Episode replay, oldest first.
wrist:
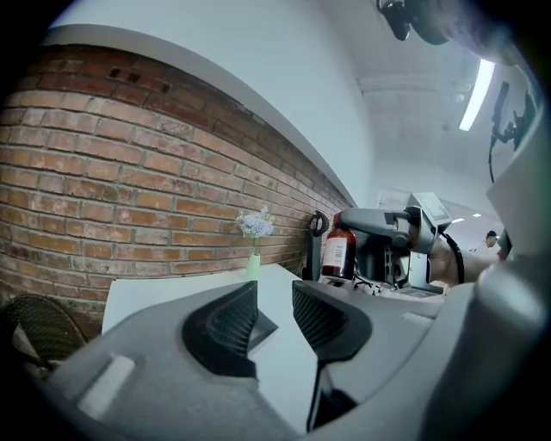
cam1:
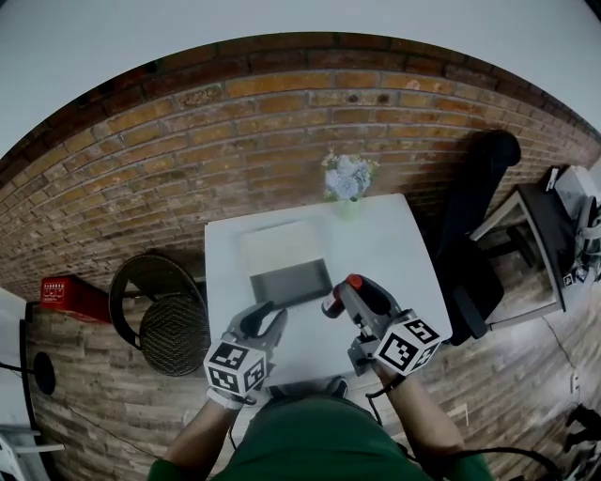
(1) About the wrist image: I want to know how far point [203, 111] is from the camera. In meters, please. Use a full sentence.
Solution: Relative to the camera, point [203, 111] sits at a depth of 0.333 m.
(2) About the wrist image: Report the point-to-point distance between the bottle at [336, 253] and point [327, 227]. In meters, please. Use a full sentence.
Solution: The distance from the bottle at [336, 253] to point [327, 227] is 0.737 m.
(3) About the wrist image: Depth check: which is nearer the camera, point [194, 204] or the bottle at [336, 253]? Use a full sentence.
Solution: Point [194, 204] and the bottle at [336, 253] differ in depth, and the closer of them is the bottle at [336, 253].
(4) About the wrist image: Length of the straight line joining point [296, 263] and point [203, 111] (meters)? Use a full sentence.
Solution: In the real scene, point [296, 263] and point [203, 111] are separated by 1.101 m, point to point.
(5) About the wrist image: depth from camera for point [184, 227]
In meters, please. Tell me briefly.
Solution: Point [184, 227] appears at a camera distance of 0.399 m.
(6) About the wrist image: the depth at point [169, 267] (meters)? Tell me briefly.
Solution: The camera depth at point [169, 267] is 0.378 m.
